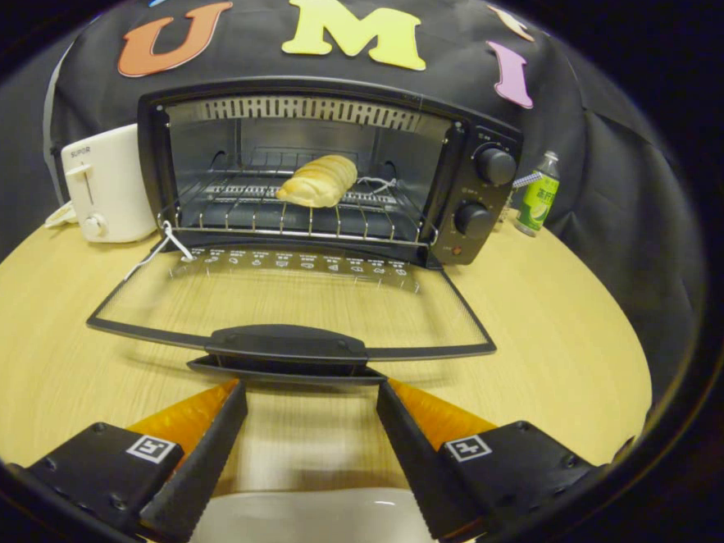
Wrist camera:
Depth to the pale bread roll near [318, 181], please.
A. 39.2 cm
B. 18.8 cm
B
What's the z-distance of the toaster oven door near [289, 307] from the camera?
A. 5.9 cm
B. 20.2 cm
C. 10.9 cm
B
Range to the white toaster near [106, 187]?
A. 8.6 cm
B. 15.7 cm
B
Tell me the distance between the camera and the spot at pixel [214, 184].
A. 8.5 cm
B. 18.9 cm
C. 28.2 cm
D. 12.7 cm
C
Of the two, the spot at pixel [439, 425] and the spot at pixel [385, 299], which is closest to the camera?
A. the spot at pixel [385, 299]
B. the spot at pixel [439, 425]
B
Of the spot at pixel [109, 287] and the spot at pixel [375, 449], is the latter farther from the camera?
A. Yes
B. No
B
